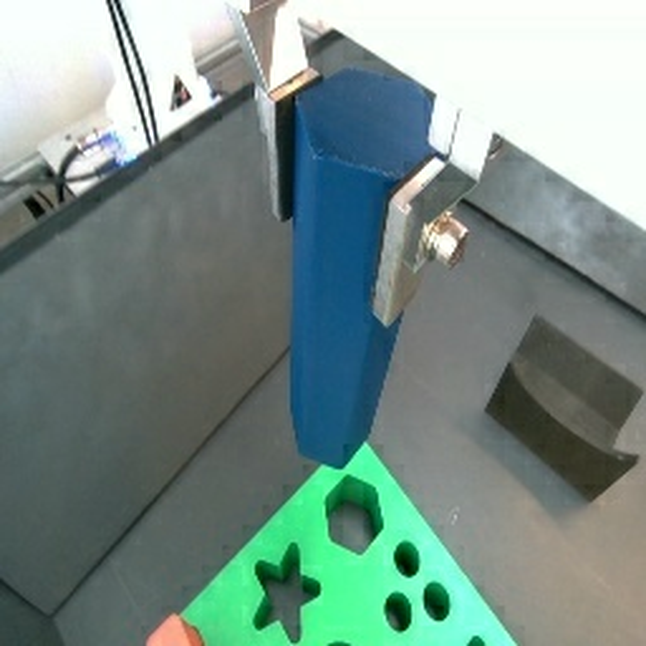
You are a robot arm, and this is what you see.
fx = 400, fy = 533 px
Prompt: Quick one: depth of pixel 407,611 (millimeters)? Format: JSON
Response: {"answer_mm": 320}

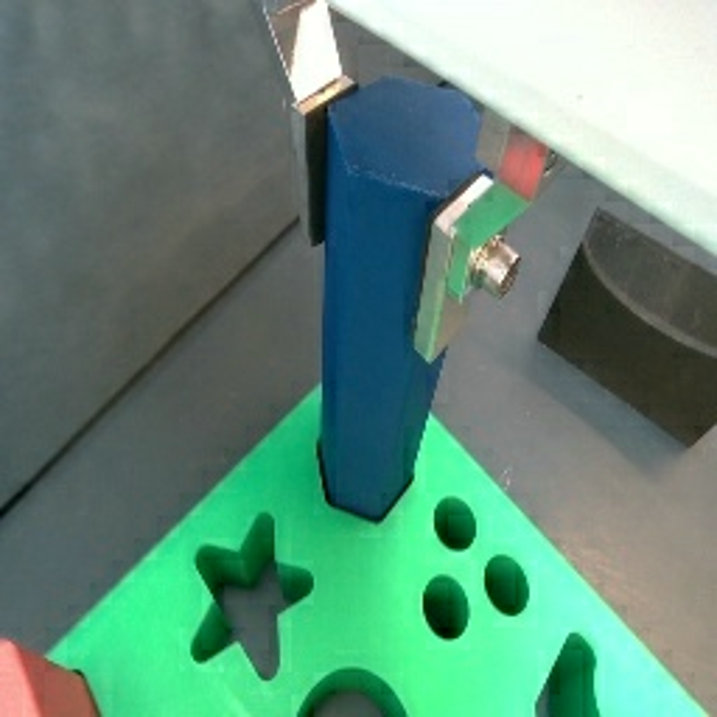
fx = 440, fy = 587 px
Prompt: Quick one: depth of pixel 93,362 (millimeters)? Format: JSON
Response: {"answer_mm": 285}

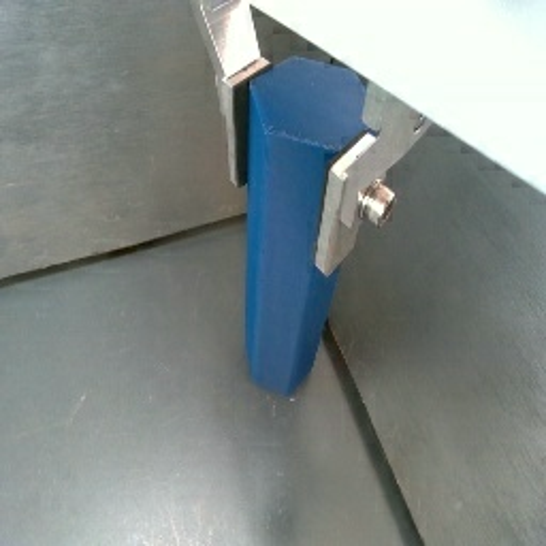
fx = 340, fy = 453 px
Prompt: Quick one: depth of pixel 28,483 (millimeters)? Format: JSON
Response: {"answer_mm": 192}

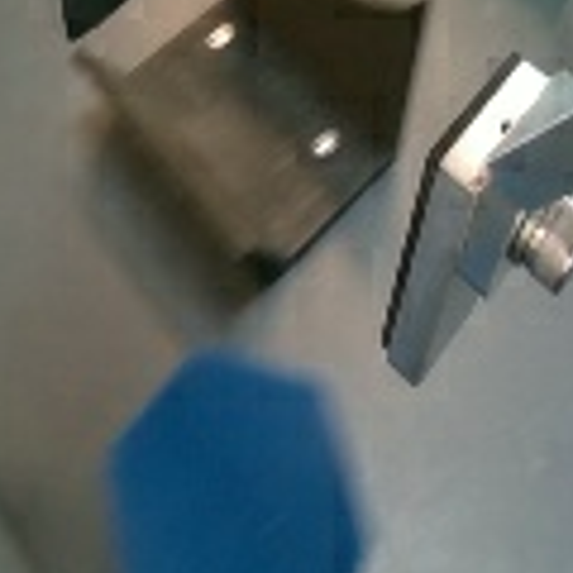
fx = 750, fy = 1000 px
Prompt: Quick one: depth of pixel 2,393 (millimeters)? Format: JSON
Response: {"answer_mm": 303}

